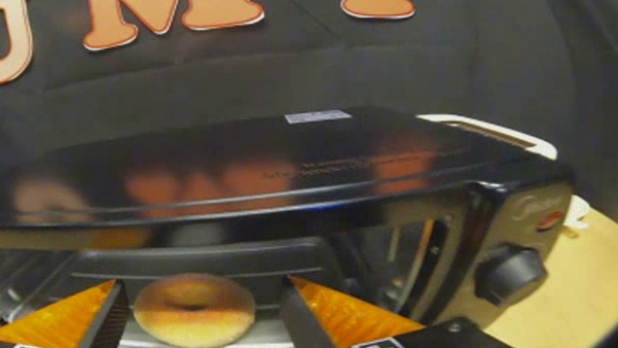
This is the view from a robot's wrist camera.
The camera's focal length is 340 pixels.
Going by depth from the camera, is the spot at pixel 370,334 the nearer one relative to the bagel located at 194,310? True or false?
true

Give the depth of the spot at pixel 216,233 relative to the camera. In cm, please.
I'd estimate 9.6 cm.

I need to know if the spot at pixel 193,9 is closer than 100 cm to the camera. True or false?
true

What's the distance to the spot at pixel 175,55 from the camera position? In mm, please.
Looks like 585 mm.

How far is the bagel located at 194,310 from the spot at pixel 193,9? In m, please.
~0.623 m

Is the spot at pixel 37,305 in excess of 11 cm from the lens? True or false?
true

